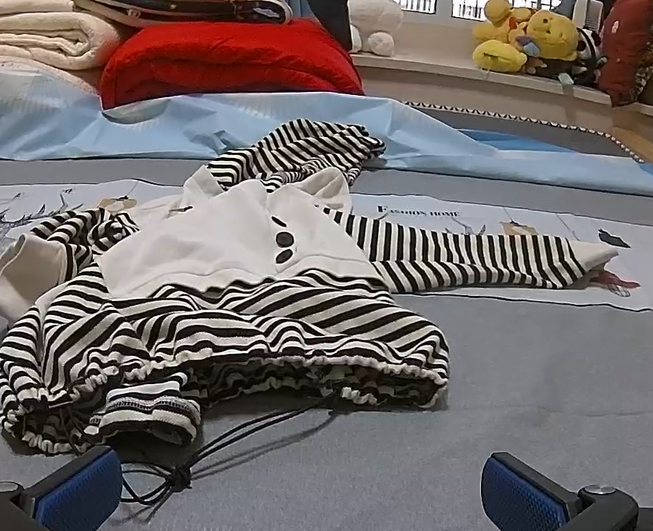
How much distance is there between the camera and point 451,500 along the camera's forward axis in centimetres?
33.3

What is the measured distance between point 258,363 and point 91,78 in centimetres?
107.5

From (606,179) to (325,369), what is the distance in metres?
0.978

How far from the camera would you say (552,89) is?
5.245ft

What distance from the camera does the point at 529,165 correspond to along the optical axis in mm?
1144

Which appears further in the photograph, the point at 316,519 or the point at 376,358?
the point at 376,358

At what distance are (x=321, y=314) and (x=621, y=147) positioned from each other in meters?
1.398

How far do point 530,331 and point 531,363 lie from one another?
0.195 ft

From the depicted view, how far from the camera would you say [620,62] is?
5.019 ft

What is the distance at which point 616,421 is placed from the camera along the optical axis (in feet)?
1.445

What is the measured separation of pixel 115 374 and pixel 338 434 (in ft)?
0.553

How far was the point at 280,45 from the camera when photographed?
3.731 ft

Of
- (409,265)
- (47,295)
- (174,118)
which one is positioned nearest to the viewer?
(47,295)

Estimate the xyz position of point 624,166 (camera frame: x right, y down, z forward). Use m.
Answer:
(0.743, -0.264, 1.241)

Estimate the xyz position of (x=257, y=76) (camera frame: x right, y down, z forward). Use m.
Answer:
(-0.143, -0.405, 1.137)

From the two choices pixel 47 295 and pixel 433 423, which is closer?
pixel 433 423

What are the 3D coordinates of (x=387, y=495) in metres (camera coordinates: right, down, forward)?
(0.040, 0.147, 0.337)

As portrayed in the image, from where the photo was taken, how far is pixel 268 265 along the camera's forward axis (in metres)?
0.559

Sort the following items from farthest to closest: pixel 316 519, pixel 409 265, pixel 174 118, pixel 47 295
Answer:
pixel 174 118 > pixel 409 265 > pixel 47 295 > pixel 316 519

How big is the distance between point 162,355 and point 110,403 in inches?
2.34

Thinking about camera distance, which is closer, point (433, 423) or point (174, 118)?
point (433, 423)

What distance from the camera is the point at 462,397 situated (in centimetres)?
44.6

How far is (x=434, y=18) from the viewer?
7.131 ft
